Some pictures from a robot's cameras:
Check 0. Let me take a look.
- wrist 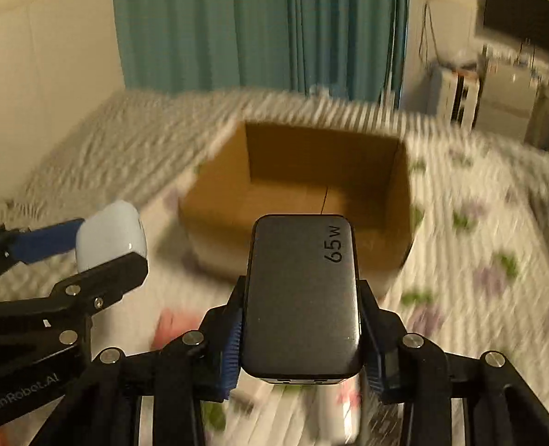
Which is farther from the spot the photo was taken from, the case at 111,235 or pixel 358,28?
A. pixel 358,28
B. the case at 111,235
A
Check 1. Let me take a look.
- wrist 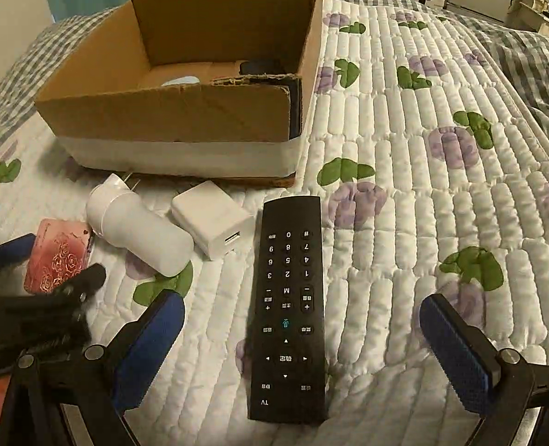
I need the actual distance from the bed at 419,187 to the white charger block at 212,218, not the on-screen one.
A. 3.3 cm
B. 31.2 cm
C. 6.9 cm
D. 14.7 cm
D
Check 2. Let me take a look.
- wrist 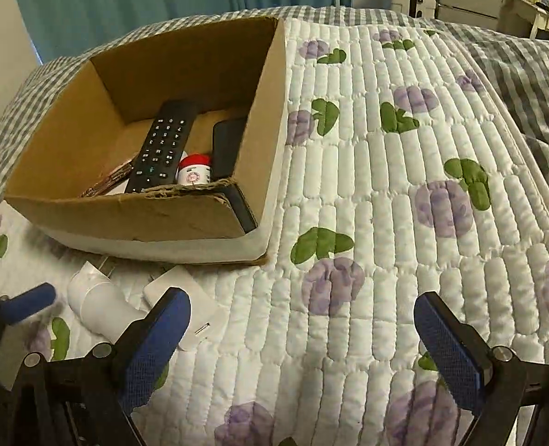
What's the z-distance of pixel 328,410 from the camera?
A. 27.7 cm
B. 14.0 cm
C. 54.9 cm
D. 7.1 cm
B
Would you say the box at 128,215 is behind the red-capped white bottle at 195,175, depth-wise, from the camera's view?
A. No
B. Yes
A
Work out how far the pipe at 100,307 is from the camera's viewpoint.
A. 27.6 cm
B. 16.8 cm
B
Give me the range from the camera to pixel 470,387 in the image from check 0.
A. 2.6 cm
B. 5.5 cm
B
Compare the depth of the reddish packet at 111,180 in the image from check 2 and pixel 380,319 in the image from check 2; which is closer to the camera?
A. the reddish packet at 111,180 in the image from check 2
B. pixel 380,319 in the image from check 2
B
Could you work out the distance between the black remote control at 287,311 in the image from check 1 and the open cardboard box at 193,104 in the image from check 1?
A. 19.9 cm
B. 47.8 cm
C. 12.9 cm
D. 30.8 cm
C
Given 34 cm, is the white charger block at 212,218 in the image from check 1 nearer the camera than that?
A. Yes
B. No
A
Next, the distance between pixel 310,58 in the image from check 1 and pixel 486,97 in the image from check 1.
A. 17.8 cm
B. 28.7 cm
A
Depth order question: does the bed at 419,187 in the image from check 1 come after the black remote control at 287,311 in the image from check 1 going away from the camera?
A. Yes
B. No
A
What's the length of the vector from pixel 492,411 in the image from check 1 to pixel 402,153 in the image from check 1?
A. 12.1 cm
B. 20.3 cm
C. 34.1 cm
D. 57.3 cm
B
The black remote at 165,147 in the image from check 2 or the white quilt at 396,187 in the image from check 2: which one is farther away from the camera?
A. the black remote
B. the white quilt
A
